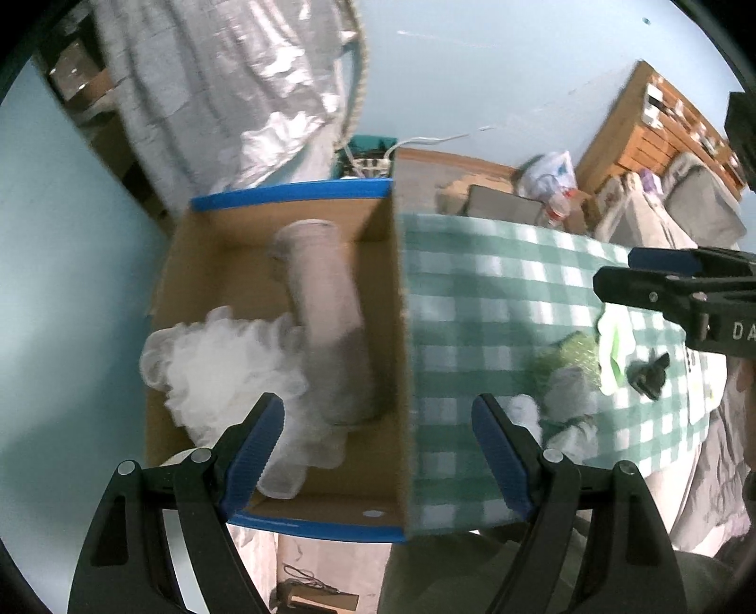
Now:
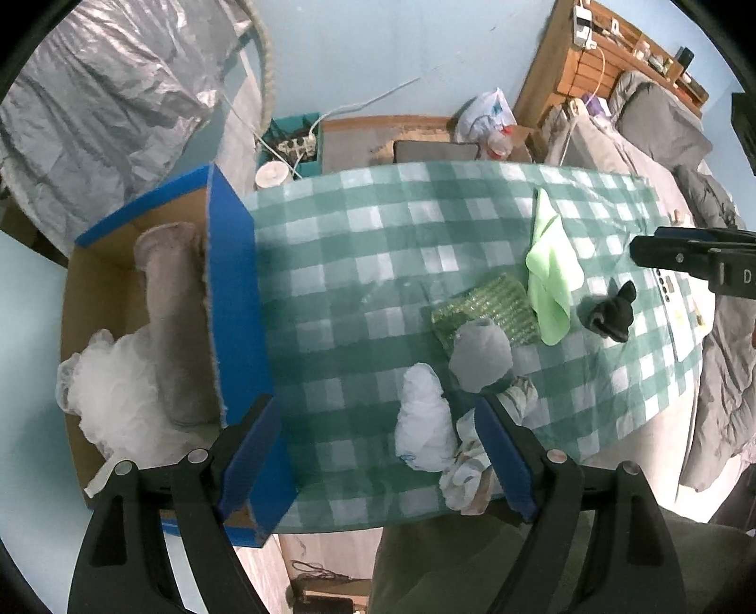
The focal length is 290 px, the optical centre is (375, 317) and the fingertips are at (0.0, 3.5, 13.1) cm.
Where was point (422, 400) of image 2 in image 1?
[527, 423]
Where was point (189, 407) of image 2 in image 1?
[346, 406]
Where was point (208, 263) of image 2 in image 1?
[404, 278]
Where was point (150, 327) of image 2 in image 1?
[308, 319]
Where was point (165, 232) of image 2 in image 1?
[318, 228]
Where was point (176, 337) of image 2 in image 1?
[342, 336]
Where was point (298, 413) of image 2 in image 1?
[418, 423]
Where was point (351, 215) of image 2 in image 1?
[478, 260]
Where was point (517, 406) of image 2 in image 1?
[585, 437]
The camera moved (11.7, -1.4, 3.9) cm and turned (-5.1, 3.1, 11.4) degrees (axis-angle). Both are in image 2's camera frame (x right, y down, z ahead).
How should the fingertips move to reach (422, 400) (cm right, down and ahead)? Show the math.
Match in image 1: (527, 423)
Lens distortion: too large to triangulate
Estimated depth ≈ 22.6 cm
Right of the camera ≈ 3.8 cm
Down from the camera ≈ 6.8 cm
Offset = (right, down, depth) - fingertips = (3.8, 6.8, 22.6) - (0.0, 3.5, 13.1) = (3.8, 3.3, 9.5) cm
Would closing now pinch that exact spot? no
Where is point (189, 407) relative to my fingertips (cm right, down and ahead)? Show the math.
Match in image 1: (346, 406)
Lens distortion: too large to triangulate
Estimated depth ≈ 17.6 cm
Right of the camera ≈ -14.0 cm
Down from the camera ≈ 6.7 cm
Offset = (right, down, depth) - fingertips = (-14.0, 6.7, 17.6) - (0.0, 3.5, 13.1) = (-14.0, 3.2, 4.5) cm
Would closing now pinch that exact spot? no
